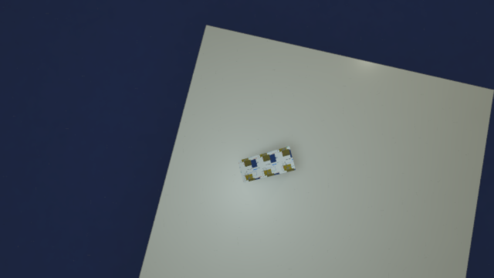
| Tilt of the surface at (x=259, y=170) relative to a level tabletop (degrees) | 27 |
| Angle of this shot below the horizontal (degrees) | 83 |
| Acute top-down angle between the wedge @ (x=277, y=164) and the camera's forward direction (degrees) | 77 |
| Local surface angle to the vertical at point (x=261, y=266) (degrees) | 90 |
